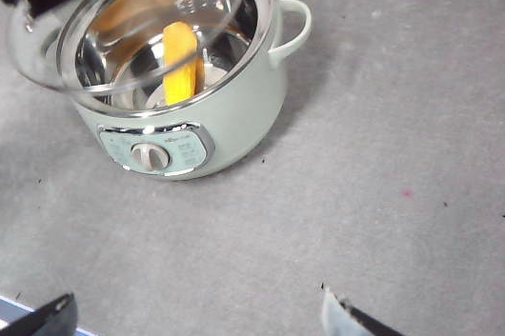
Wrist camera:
Operator: If the corn near (177,56) stays put and the hovering lid near (87,54) is nudged so they touch, which way is the hovering lid near (87,54) nudged, right or left, as the camera sees it?
Robot: right
Operator: From the camera's view, the hovering lid near (87,54) is on which side of the corn near (177,56): left or right?
Robot: left
